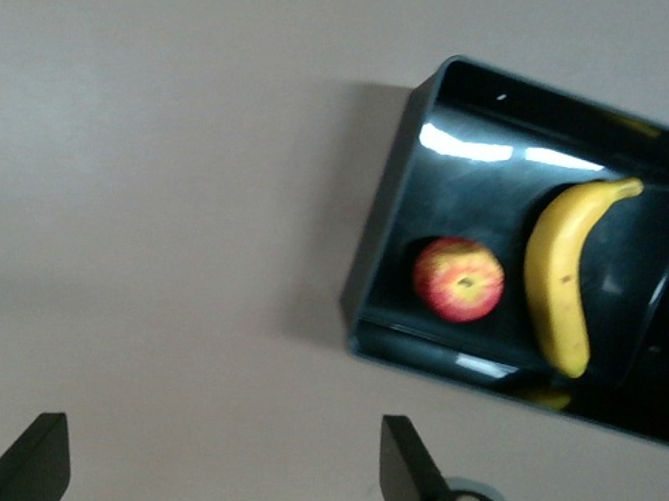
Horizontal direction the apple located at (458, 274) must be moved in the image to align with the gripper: left.
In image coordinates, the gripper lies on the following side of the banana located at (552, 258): left.
